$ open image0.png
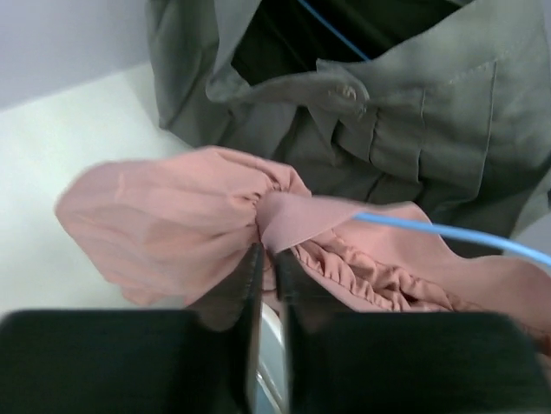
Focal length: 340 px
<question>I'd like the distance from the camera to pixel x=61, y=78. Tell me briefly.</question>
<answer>Looks like 510mm.</answer>
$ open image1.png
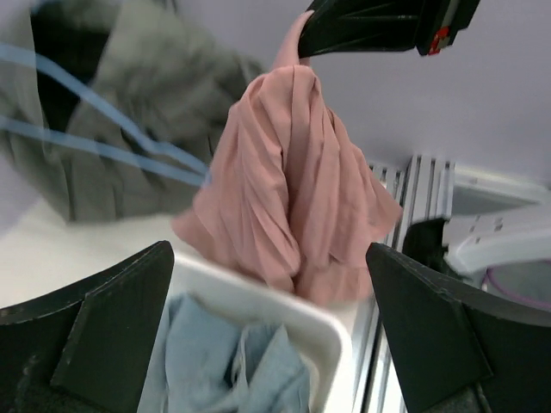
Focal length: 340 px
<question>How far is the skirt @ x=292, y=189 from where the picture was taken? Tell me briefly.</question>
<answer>Approximately 282mm.</answer>
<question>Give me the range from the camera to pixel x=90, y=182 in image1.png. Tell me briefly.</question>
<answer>Roughly 629mm.</answer>
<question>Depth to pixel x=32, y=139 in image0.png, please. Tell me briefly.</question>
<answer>Depth: 489mm.</answer>
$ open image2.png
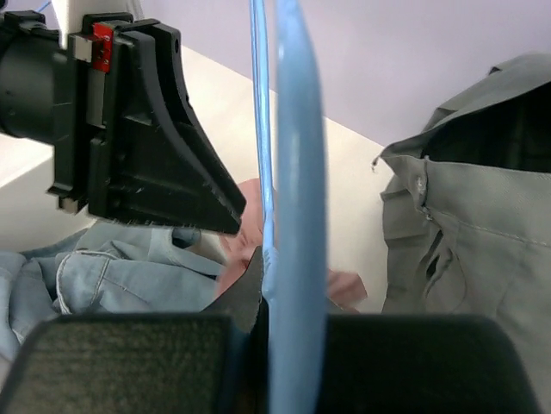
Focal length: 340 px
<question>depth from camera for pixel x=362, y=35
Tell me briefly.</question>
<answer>578mm, roughly.</answer>
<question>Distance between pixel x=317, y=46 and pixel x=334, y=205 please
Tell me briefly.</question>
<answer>308mm or so.</answer>
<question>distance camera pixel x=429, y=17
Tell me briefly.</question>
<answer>Somewhere near 499mm.</answer>
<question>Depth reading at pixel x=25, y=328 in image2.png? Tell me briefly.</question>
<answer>346mm from the camera.</answer>
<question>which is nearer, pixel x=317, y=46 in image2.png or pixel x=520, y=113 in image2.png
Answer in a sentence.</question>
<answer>I'd say pixel x=520, y=113 in image2.png.</answer>
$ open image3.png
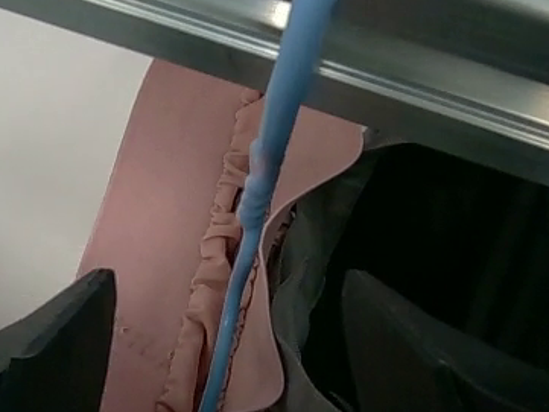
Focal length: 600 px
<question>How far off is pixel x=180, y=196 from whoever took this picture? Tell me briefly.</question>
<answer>232mm from the camera.</answer>
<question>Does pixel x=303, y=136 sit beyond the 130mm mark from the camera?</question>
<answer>yep</answer>
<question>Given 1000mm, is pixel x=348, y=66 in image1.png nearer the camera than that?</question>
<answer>yep</answer>
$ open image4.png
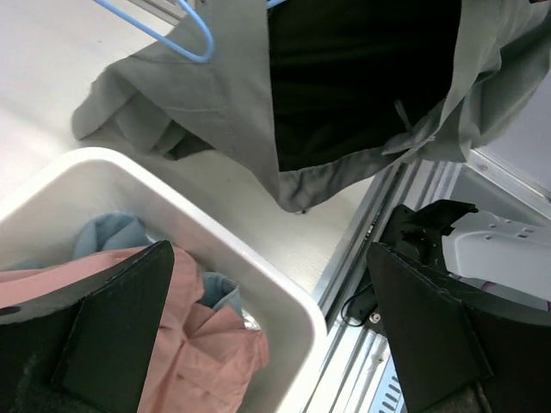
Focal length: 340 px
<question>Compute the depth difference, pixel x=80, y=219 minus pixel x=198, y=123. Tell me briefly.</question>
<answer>Around 57mm deeper.</answer>
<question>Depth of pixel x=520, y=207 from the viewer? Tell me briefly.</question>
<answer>600mm or so.</answer>
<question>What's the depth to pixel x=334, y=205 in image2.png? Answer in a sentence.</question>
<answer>It's about 638mm away.</answer>
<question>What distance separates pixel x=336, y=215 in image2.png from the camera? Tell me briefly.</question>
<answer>626mm, roughly.</answer>
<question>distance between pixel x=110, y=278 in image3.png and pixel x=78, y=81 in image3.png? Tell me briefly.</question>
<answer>Roughly 515mm in a straight line.</answer>
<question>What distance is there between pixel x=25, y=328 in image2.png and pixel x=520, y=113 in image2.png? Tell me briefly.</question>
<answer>Best guess: 530mm.</answer>
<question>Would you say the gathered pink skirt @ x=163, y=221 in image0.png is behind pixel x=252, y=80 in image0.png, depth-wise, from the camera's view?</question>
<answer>nope</answer>
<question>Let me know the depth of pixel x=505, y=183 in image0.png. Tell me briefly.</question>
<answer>271mm or so.</answer>
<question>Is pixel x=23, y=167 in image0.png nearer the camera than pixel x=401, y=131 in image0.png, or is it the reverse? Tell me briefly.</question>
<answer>Should be pixel x=401, y=131 in image0.png.</answer>
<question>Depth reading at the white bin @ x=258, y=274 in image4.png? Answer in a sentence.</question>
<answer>That's 294mm.</answer>
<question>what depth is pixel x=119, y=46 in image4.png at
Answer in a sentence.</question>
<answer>It's about 535mm away.</answer>
